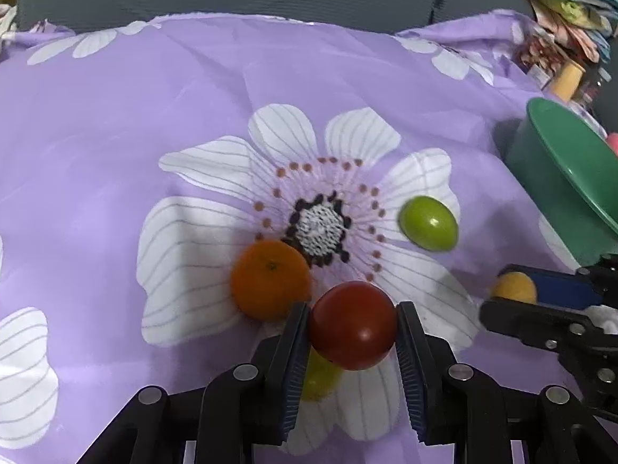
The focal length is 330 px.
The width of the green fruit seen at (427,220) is 4.5 cm.
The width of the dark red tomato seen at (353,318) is 2.9 cm.
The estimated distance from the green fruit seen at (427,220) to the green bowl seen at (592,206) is 14.4 cm.
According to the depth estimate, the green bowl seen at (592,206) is 21.5 cm from the camera.
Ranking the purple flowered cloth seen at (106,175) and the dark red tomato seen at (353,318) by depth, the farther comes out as the purple flowered cloth.
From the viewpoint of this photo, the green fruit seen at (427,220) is 21.7 cm away.
